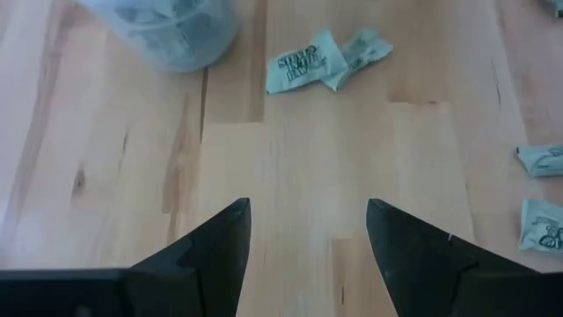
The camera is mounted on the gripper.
Q1. Would the green-and-white sachet at pixel x=540, y=158 have to move rightward in the image to sit directly above or below the green packet at pixel x=303, y=65?
A1. no

Q2. To slip past the green-and-white sachet at pixel x=540, y=158 without contact, should the gripper travel along the right or left part of the frame?
A2. left

Q3. If this photo were flipped upside down, would the green-and-white sachet at pixel x=540, y=158 appear below the green packet at pixel x=303, y=65?
A3. no

Q4. If your eyes travel up the frame, which of the green-and-white sachet at pixel x=540, y=158 or the green packet at pixel x=303, y=65 is the final one they meet?
A4. the green packet

